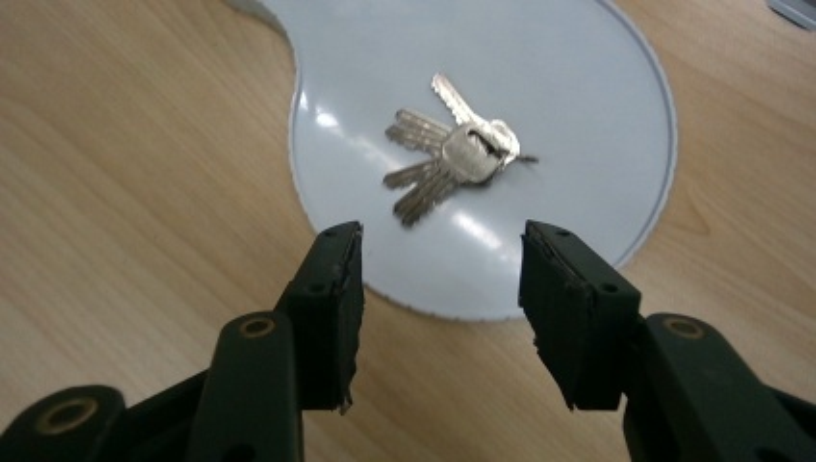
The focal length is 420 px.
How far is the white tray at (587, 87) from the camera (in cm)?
18.2
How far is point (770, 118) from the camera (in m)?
0.190
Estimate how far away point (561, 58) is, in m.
0.191
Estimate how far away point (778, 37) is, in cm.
19.7
